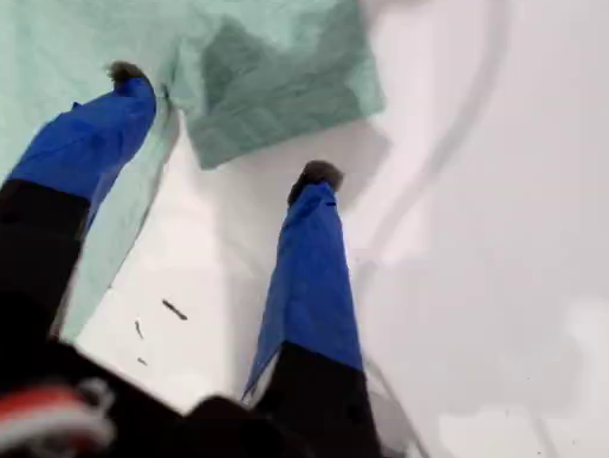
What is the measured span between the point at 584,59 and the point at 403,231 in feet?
0.315

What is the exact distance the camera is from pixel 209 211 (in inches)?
11.15

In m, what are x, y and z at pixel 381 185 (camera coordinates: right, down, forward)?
(0.034, -0.019, 0.253)

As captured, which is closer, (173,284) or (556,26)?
(556,26)

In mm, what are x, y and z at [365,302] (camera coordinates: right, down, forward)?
(29, 34, 272)

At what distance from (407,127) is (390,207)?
36mm

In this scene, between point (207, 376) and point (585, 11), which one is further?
point (207, 376)

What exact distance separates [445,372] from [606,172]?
0.111m

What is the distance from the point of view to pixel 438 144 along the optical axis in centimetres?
24.1

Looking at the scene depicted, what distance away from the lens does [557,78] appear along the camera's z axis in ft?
0.724

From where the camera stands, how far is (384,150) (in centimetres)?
24.8

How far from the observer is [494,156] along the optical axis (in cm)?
23.6

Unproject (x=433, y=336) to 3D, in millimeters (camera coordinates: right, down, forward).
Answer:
(59, 49, 268)

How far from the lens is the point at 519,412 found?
268mm

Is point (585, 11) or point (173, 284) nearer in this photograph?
point (585, 11)

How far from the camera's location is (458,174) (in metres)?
0.242

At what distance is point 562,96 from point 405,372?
140 millimetres

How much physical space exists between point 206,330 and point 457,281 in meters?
0.131

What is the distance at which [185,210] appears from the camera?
287 mm

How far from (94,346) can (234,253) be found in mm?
108

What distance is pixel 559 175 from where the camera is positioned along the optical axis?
9.11 inches
